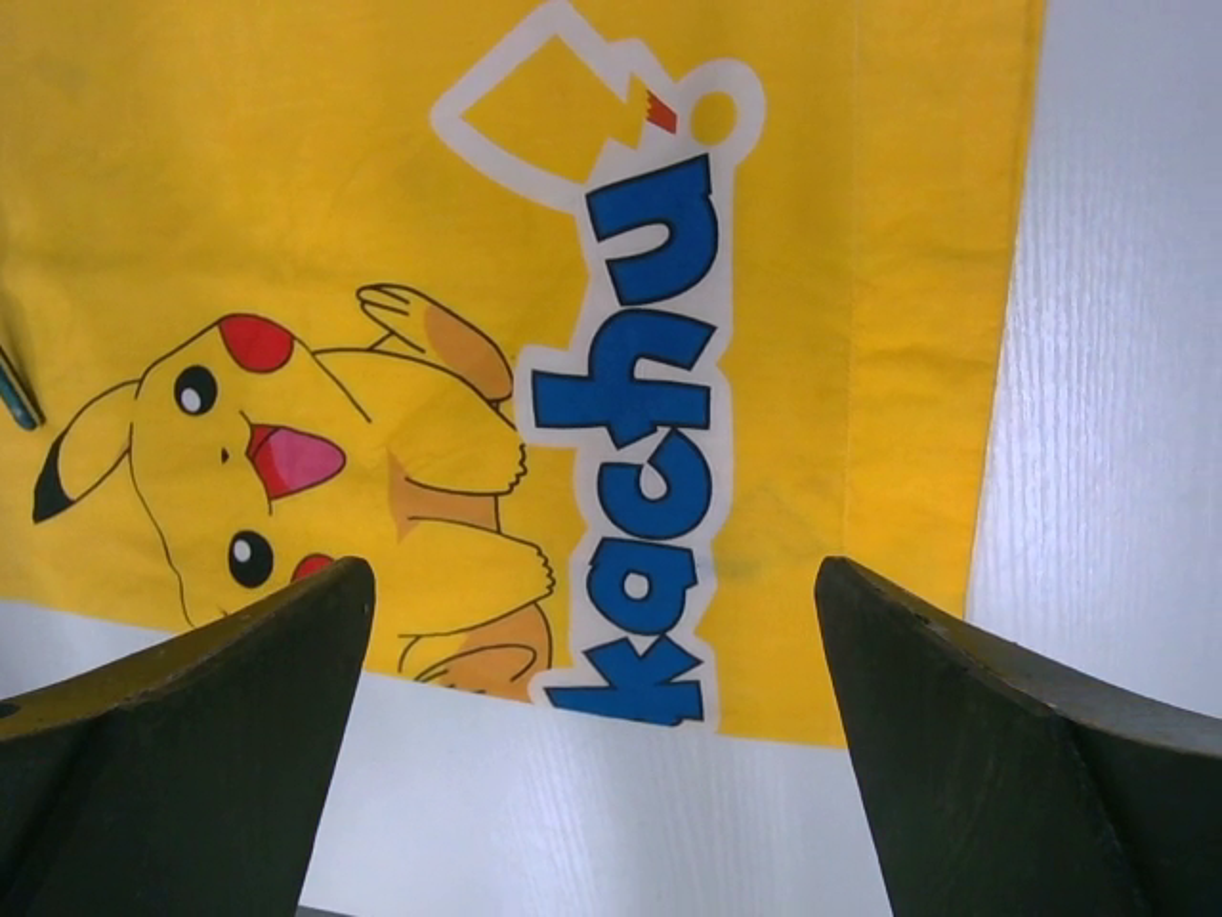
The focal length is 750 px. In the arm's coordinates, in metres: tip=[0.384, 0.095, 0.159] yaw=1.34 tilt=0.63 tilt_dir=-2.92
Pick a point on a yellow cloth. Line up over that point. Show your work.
Yellow cloth: pixel (583, 314)
Going straight down, the gripper lands at: (714, 409)
Error right in the picture ≈ -0.051 m
Error up in the picture ≈ 0.032 m
Picture right, in the arm's axes = (cos(yaw), sin(yaw)) = (cos(1.34), sin(1.34)) = (0.229, 0.973)
Picture up, in the arm's axes = (-sin(yaw), cos(yaw)) = (-0.973, 0.229)
Move = error right × picture right + error up × picture up = -0.051 × (0.229, 0.973) + 0.032 × (-0.973, 0.229) = (-0.043, -0.042) m
Goal = tip + move = (0.384, 0.095) + (-0.043, -0.042) = (0.341, 0.053) m
Length of the move = √((-0.043)² + (-0.042)²) = 0.060 m
Already lined up (within 0.02 m)? 0.060 ≥ 0.02, so no
